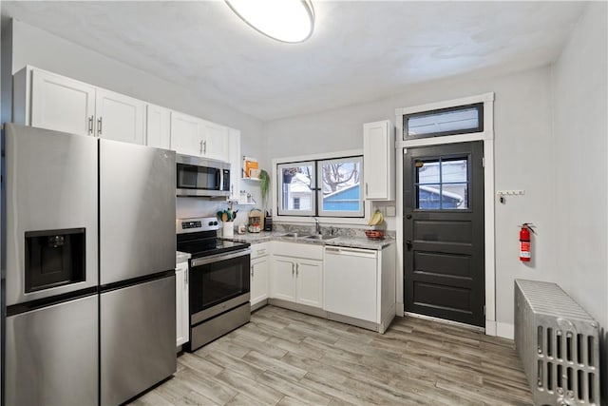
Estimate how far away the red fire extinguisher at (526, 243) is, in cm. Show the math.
Opposite edges: (526, 223), (526, 263)
Physical span ≈ 38.5 cm
Span in the image = 263 - 223 = 40 px
Focal length ≈ 280 px
Depth = focal length × physical span / span in the image = 280 × 38.5 / 40 = 269.5 cm
